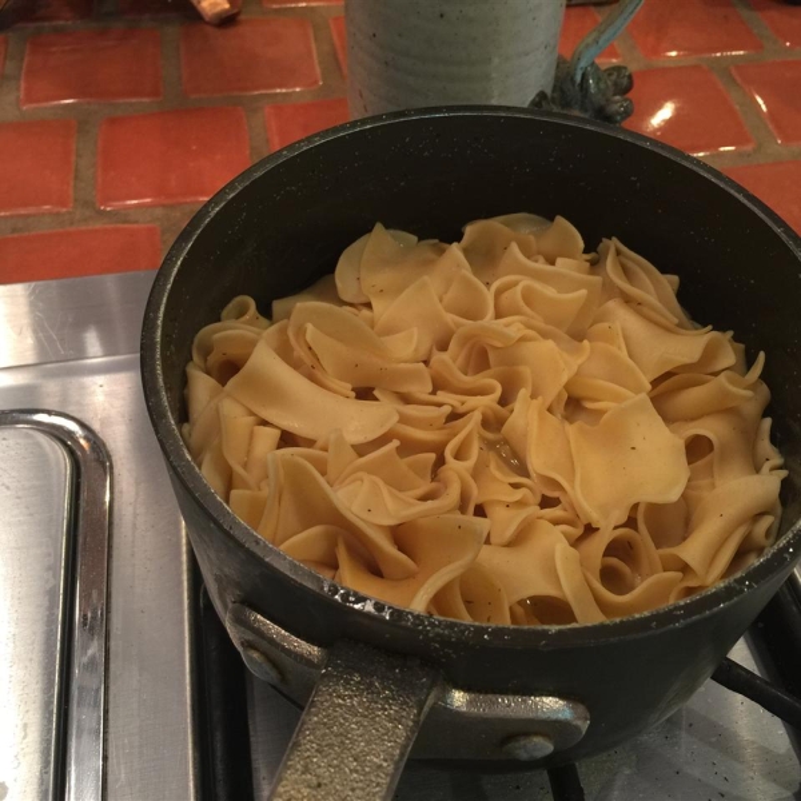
Relative to the camera, the red brick tile located at (x=170, y=156) sits at a depth of 26.3 inches.
